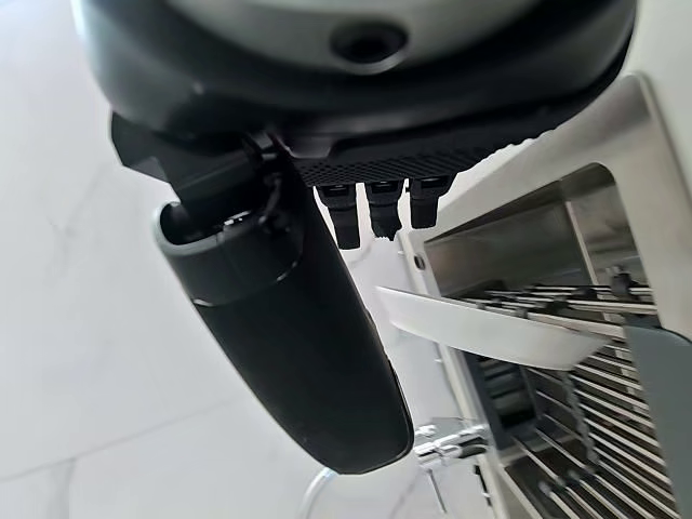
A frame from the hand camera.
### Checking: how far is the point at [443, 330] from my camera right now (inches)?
8.6 in.

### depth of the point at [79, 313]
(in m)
0.556 m.

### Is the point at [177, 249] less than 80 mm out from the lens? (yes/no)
Yes.

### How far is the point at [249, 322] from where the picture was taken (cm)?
6.1 cm.

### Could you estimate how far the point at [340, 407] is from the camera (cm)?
7.3 cm.

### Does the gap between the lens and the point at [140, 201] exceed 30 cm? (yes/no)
Yes.

